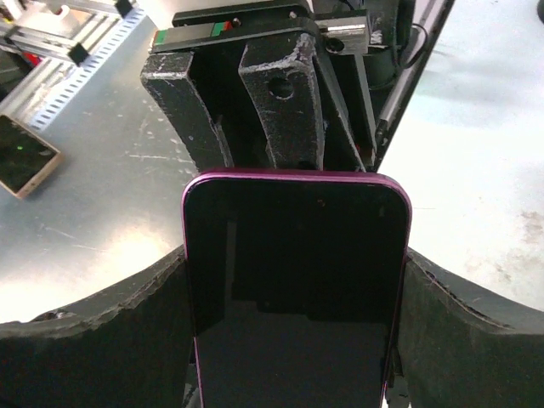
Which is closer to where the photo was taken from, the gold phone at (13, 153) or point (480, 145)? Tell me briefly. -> Point (480, 145) is closer.
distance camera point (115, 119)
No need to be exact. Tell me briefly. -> 21 inches or so.
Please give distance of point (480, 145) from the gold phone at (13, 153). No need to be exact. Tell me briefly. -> About 24 inches apart.
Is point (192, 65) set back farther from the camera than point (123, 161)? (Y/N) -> N.
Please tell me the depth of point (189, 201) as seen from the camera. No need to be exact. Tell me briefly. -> About 4 inches.
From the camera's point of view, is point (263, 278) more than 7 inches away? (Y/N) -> N.
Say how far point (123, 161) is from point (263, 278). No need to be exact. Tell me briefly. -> About 17 inches.
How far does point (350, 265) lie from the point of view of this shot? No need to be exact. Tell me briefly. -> Looks like 5 inches.
